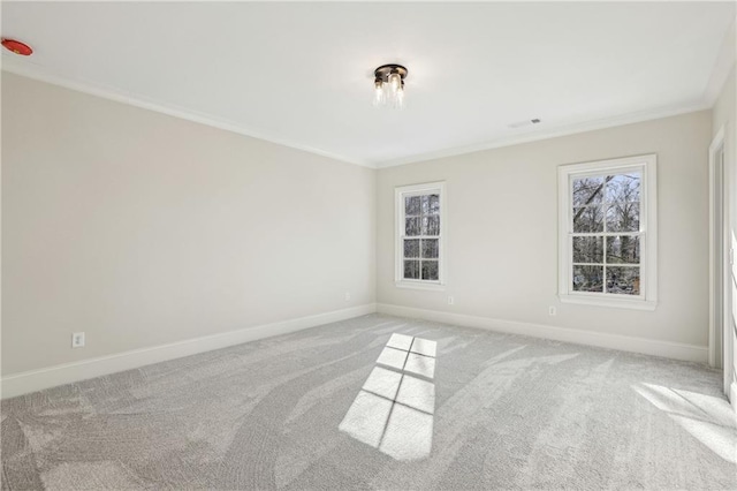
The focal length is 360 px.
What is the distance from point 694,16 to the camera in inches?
91.0

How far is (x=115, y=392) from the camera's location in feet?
9.63

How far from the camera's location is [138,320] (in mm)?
3564

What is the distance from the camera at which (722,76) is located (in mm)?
3004

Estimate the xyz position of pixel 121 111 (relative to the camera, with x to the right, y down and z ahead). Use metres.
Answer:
(-2.35, -1.28, 3.46)

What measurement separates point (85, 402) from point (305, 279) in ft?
9.30

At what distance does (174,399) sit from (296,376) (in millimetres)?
976

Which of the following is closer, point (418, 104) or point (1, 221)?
point (1, 221)

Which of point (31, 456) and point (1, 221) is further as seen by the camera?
point (1, 221)

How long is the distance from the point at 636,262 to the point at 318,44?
4018 mm

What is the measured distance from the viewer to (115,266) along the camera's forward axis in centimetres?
342

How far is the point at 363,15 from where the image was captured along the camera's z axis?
2289 millimetres

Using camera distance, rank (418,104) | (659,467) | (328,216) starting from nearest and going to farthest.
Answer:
(659,467) < (418,104) < (328,216)

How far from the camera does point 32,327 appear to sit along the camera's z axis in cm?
297

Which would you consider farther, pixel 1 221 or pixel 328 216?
pixel 328 216

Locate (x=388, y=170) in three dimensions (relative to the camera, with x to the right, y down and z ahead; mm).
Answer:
(347, -1300, 6270)

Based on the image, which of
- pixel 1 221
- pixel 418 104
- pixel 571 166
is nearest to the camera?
pixel 1 221

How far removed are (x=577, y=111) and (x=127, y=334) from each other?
5125mm

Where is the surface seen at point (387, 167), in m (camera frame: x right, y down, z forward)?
(0.33, -1.34, 6.27)

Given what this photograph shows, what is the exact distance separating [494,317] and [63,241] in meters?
4.87

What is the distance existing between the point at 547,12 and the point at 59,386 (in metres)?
4.62

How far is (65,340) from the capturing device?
124 inches

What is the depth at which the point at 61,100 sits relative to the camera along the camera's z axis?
3.12 meters
